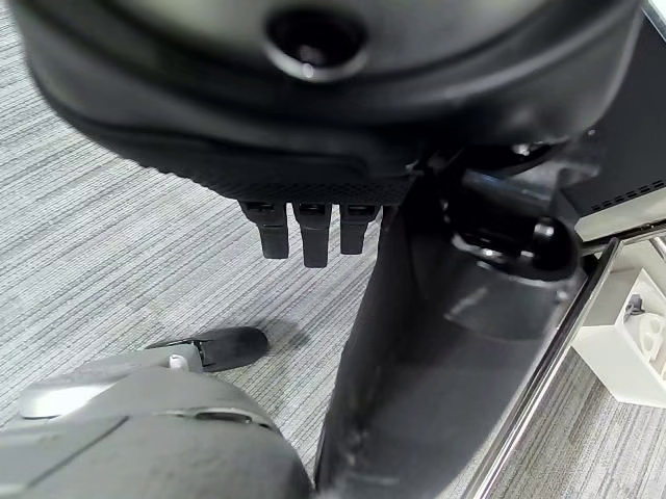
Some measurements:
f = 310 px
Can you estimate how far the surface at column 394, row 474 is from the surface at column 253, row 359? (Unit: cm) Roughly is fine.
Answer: 53
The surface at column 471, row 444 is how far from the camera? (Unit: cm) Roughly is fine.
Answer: 7
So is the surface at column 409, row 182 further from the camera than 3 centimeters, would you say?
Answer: yes
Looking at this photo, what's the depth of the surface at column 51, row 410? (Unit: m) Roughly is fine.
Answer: 0.20
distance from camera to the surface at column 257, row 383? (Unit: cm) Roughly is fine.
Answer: 58
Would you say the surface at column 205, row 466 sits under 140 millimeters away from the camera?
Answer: yes
